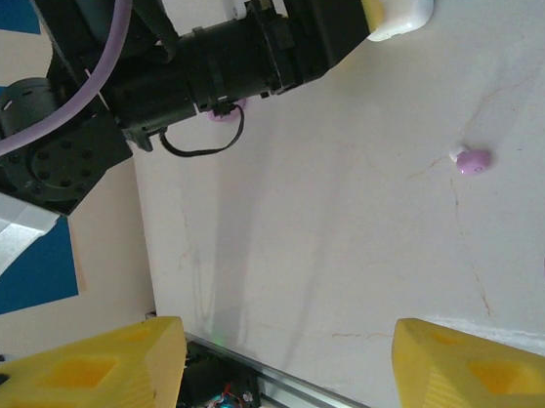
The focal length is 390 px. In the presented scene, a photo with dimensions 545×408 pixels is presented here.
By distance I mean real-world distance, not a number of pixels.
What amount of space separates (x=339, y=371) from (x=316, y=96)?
0.284 metres

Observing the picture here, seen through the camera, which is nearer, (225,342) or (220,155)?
(220,155)

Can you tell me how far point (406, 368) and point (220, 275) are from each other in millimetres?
504

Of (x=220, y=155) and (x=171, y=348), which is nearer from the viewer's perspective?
(x=171, y=348)

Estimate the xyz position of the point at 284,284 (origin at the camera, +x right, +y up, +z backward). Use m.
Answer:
(0.015, -0.095, -0.454)

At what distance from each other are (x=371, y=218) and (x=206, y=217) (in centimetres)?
30.5

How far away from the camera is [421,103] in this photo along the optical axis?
0.292 m

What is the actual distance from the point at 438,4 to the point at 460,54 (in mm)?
42

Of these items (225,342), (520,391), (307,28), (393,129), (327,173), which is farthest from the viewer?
(225,342)

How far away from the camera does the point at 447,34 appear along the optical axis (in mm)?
269

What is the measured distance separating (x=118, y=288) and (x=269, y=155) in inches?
21.30

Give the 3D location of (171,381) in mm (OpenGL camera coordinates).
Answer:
(-22, -39, -86)

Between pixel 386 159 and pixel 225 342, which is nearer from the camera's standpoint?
pixel 386 159

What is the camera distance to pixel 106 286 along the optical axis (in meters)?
0.803

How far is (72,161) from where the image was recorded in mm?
225

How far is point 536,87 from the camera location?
231mm

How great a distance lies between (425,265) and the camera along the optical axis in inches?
12.09

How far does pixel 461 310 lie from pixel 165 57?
278 millimetres

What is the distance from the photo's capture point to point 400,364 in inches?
3.47

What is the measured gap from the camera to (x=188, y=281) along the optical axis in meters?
0.665

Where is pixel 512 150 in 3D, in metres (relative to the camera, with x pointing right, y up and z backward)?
(0.158, 0.035, -0.246)

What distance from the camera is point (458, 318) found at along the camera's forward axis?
0.953 ft

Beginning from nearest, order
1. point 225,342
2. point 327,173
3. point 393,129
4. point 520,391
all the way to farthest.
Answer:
point 520,391 < point 393,129 < point 327,173 < point 225,342
